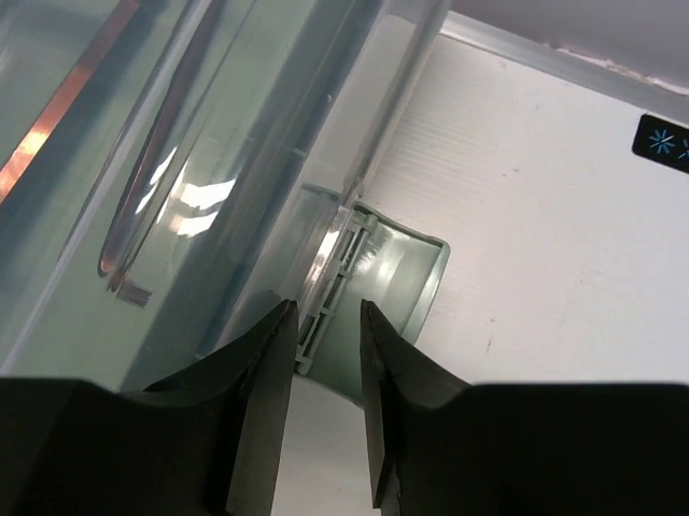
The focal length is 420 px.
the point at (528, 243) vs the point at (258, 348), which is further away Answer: The point at (528, 243)
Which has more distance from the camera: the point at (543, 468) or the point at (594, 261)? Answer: The point at (594, 261)
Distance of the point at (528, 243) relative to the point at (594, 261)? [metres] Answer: 0.052 m
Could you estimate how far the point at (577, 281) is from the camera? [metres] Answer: 0.309 m
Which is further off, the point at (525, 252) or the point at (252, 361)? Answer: The point at (525, 252)
